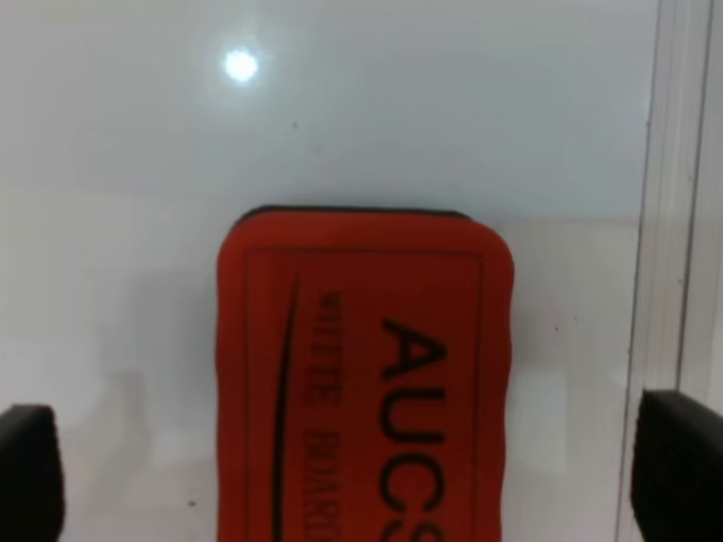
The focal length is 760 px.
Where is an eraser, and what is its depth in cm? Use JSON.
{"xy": [363, 373], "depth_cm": 15.7}
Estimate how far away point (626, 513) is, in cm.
18.6
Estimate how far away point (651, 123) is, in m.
0.172
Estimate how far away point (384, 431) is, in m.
0.159
